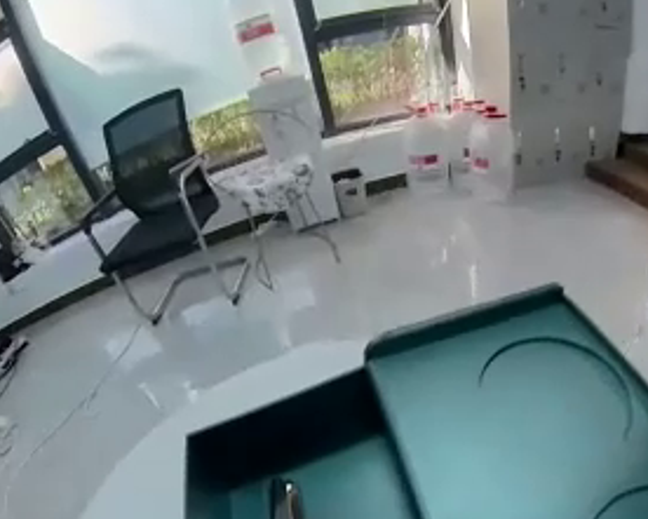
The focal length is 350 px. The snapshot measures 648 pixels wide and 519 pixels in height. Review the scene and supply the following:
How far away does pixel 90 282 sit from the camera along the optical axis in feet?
7.771

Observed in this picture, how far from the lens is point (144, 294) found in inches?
85.62

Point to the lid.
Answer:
[574, 442]

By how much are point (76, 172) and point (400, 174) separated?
7.202ft

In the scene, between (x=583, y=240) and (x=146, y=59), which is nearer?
(x=583, y=240)

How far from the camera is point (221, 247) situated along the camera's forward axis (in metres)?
2.373

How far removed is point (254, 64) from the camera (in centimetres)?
182.4

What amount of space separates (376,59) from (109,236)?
2104mm

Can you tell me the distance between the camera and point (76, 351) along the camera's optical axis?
1.855 metres

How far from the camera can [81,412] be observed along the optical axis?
139.9 cm

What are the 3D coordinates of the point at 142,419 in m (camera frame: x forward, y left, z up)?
(1.268, 0.764, -0.610)

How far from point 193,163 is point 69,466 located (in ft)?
4.570

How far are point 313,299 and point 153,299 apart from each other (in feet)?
3.582

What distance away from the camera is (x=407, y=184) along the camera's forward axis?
8.040 ft

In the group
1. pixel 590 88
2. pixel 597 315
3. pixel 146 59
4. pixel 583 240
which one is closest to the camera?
pixel 597 315

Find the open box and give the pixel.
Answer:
[278,442]

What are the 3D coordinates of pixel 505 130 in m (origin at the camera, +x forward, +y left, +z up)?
(1.809, -0.955, 0.743)

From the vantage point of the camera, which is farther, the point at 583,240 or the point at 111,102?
the point at 111,102

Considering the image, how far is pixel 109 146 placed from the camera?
1.710m
